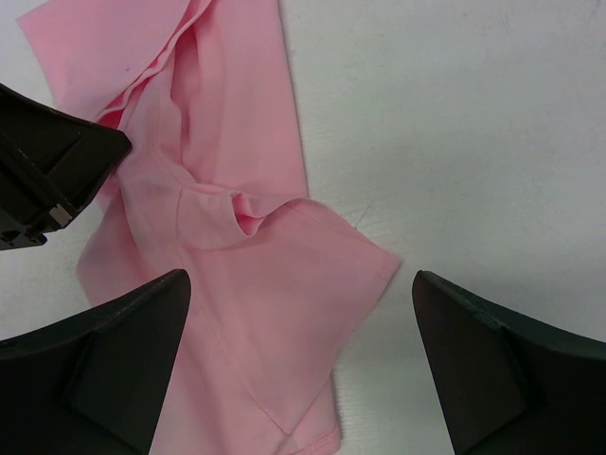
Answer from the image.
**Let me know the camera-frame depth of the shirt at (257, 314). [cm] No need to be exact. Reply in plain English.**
The shirt at (257, 314) lies at roughly 26 cm from the camera.

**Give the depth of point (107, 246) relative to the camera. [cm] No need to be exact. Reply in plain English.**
Point (107, 246) lies at roughly 26 cm from the camera.

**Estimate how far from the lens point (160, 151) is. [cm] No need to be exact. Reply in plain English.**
The range from the camera to point (160, 151) is 26 cm.

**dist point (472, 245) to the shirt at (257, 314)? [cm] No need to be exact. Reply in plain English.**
The segment joining point (472, 245) and the shirt at (257, 314) has a length of 15 cm.

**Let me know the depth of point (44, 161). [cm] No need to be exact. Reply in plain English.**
Point (44, 161) has a depth from the camera of 19 cm.

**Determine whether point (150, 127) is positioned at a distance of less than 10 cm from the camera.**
No

